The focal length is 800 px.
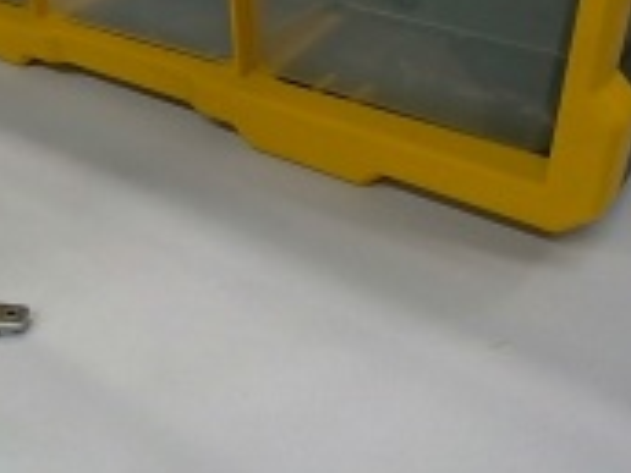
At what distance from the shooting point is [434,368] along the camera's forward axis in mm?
222

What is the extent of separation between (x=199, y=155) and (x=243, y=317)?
0.089 metres

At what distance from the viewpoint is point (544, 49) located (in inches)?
9.43

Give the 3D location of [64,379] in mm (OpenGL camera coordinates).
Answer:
(-72, -41, -220)

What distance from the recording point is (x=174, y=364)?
22.4cm

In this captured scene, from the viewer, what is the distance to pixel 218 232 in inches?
10.55

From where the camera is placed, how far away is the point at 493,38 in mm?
246

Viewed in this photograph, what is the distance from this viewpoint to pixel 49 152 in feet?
1.021

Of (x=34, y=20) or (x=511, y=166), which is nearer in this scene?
(x=511, y=166)

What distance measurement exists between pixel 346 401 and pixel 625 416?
6.7cm

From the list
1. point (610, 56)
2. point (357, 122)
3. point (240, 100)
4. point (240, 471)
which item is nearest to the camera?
point (240, 471)

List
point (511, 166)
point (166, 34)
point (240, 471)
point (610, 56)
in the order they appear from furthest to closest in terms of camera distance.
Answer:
point (166, 34)
point (511, 166)
point (610, 56)
point (240, 471)

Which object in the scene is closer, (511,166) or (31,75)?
(511,166)

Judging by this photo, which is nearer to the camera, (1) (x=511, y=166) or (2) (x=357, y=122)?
(1) (x=511, y=166)

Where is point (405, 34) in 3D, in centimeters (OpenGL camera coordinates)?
(2.8, 6.5, -26.2)

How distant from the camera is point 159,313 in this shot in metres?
0.239

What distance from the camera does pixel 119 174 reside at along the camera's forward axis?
11.69 inches

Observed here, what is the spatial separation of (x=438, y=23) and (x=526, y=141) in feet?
0.148

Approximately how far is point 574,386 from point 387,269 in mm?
62

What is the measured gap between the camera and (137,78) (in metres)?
0.331

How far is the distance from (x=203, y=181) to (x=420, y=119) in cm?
7.9

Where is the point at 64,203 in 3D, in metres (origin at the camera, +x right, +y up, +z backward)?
(-0.093, 0.012, -0.285)

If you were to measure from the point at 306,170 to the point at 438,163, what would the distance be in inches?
2.10
